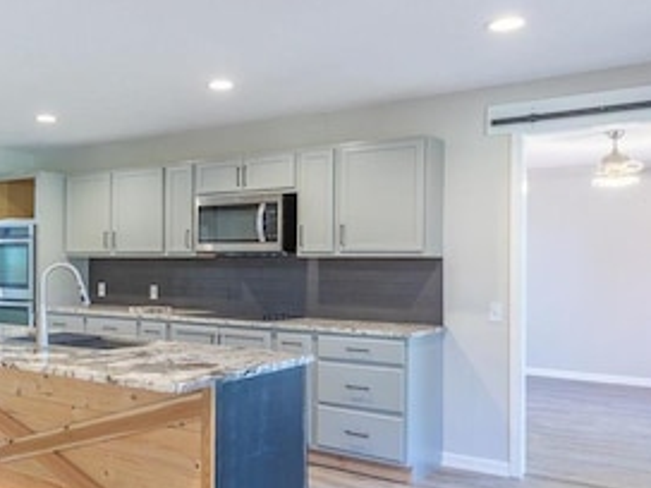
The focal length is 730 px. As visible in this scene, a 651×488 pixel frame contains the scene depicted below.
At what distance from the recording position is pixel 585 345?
9.04m

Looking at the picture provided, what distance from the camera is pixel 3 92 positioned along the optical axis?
4441mm

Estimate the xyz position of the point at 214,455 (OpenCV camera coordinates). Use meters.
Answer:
(-0.43, 0.80, 2.71)

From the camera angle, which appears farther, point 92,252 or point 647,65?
point 92,252

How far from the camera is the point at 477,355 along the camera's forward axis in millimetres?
4960

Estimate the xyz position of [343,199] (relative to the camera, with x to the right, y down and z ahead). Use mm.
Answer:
(89, -306, 5168)

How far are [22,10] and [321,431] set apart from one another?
318cm

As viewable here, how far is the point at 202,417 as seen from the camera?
9.02 ft

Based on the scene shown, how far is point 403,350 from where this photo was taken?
4.60 m

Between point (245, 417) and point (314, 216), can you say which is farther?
point (314, 216)

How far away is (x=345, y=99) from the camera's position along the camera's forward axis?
509 cm

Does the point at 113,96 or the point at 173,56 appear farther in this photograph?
the point at 113,96

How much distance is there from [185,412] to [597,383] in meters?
6.96

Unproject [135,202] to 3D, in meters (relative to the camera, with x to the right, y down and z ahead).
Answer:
(-1.67, -0.37, 6.13)

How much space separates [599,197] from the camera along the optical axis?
900 centimetres

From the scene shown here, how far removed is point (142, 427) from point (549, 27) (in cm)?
264

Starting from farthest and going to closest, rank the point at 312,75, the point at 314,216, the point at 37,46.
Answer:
the point at 314,216
the point at 312,75
the point at 37,46

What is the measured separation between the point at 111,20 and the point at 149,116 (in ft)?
7.26

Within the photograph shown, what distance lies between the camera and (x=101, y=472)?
9.97 feet

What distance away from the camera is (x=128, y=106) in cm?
504

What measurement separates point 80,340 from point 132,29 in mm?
1618

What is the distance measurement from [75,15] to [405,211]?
2594 millimetres

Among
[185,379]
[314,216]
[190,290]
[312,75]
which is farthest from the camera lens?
[190,290]
